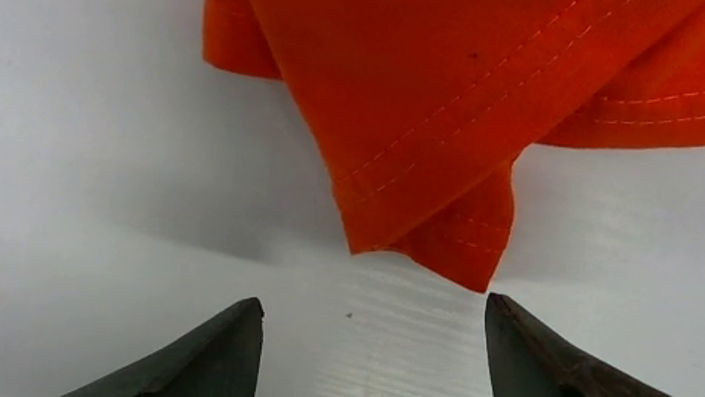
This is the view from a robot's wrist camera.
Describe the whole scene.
A folded orange-red cloth with double rows of stitching near its edges comes in from the top of the view. The surface below it is whitish and plain, with a few small dark specks and soft shadows. Two dark gripper fingers reach in from the bottom, one on the left and one on the right.
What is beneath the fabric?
A pale, whitish surface
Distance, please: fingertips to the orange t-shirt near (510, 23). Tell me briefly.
The Euclidean distance from the gripper fingertips to the orange t-shirt near (510, 23) is 7.7 cm.
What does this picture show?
A piece of orange-red stitched fabric lies over a pale surface, with two dark gripper fingers at the bottom of the view.
